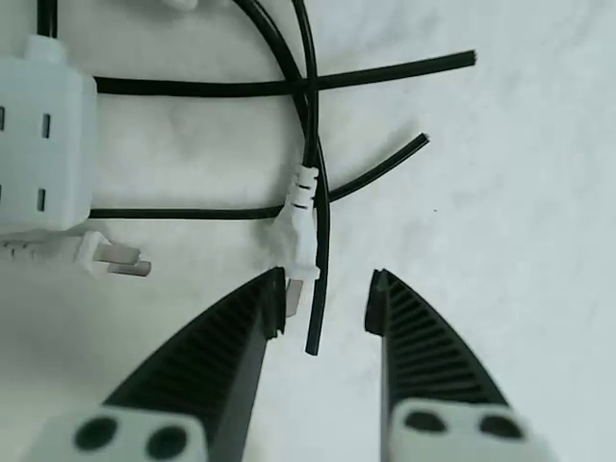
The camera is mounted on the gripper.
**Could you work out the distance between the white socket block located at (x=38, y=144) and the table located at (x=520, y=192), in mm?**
160 millimeters

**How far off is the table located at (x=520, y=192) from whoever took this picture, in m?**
0.161 meters

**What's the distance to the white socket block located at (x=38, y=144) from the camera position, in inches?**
5.0 inches

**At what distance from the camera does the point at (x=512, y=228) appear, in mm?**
166 millimeters

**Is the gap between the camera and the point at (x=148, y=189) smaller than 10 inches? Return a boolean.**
true

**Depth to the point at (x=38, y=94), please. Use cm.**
12.5 centimeters

